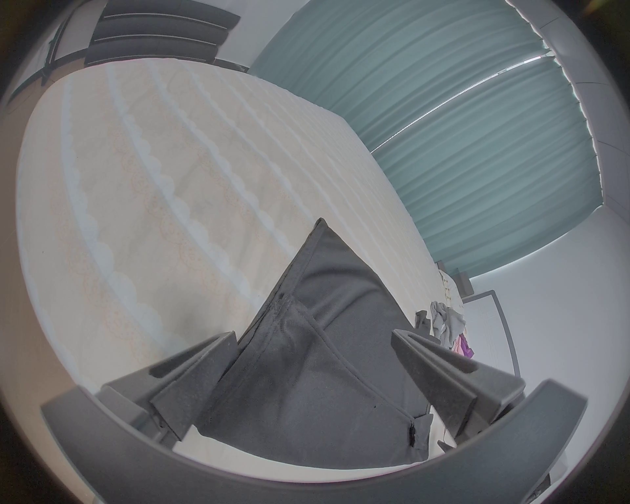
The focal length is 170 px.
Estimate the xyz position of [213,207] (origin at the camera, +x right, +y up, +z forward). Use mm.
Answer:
(-103, 46, 156)

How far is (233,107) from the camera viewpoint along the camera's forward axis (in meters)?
0.235

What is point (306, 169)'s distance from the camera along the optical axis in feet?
1.055

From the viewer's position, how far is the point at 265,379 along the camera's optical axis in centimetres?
11.8

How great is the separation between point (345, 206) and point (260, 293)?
28.6cm

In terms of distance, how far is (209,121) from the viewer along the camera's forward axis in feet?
0.605

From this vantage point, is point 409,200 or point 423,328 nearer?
point 423,328

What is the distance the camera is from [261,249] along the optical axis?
181mm

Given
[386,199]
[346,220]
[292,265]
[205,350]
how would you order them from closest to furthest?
[205,350]
[292,265]
[346,220]
[386,199]

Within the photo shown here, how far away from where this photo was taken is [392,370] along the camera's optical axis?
0.257m

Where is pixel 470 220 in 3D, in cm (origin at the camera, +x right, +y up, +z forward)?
(150.2, 30.4, 127.0)

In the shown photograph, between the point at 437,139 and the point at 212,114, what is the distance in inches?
65.27

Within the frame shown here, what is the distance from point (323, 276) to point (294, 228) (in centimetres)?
7.5

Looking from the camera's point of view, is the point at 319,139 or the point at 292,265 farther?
the point at 319,139

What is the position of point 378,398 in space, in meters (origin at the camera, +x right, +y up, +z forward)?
(0.098, -0.222, 0.199)

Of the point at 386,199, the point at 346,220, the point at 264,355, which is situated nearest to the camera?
the point at 264,355

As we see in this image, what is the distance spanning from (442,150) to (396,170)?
0.448m

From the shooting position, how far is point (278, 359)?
134 millimetres

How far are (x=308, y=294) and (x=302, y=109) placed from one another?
2.123 feet

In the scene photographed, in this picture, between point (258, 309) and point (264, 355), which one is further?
point (258, 309)

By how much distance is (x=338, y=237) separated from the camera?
285 millimetres

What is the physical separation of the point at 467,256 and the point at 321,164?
6.506 ft

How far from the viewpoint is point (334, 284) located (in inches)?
8.97
